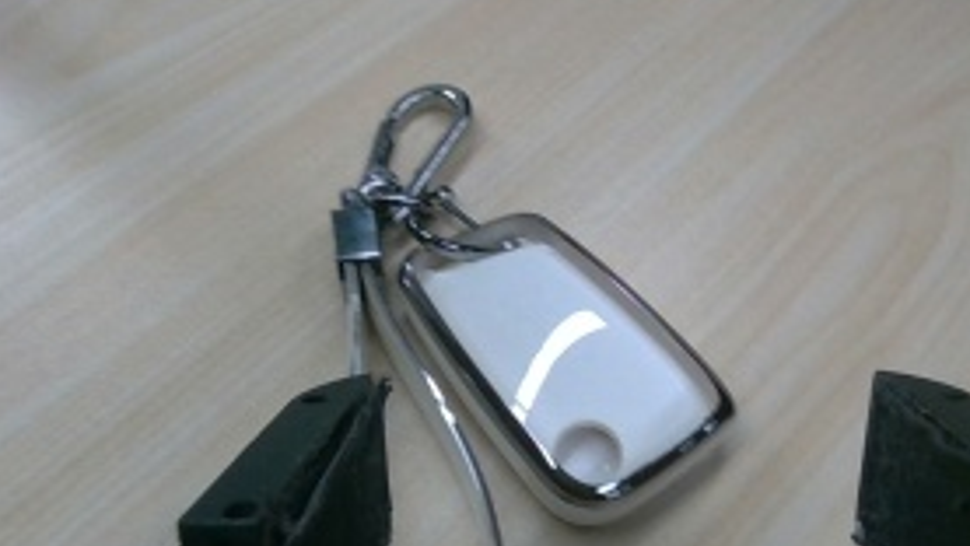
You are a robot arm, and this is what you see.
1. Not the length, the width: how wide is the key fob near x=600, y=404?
Looks like 41 mm.
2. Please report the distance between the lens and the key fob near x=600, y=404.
Roughly 146 mm from the viewpoint.
